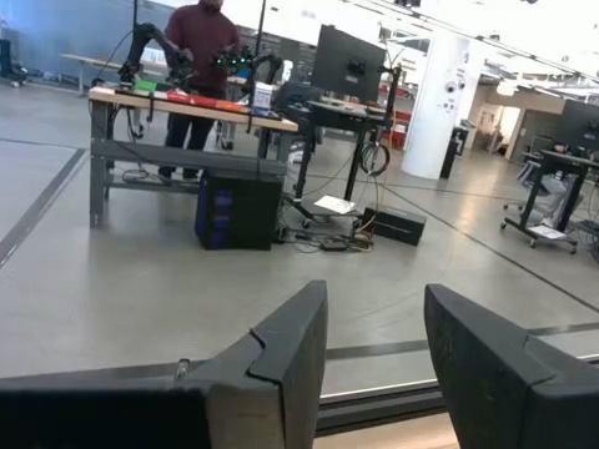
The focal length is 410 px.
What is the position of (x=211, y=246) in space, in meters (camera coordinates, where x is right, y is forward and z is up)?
(-0.459, 2.197, -0.116)

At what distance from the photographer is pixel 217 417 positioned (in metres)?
0.04

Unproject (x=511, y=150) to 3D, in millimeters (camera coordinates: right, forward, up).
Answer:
(2583, 4685, 909)

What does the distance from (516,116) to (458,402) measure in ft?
17.80

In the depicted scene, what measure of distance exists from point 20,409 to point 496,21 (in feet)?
18.09

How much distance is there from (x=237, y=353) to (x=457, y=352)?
45 millimetres

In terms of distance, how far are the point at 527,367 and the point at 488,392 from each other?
12mm

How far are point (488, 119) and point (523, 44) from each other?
0.91m

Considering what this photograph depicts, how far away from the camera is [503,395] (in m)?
0.06

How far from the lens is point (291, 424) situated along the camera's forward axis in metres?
0.07

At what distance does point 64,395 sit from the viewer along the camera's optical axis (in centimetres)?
3.7

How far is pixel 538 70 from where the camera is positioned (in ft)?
14.72

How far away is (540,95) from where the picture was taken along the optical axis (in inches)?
179.47

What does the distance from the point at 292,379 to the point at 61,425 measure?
34mm

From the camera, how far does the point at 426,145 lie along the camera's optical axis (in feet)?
14.29

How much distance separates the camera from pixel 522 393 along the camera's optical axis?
57 mm

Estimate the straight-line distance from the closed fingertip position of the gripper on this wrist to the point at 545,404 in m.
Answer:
0.06

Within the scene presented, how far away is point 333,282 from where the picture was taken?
202.7 cm

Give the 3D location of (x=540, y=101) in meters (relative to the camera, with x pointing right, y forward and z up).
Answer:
(2.901, 4.566, 1.482)

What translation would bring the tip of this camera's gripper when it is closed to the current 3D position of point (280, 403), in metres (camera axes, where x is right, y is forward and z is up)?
(-0.024, -0.050, -0.006)
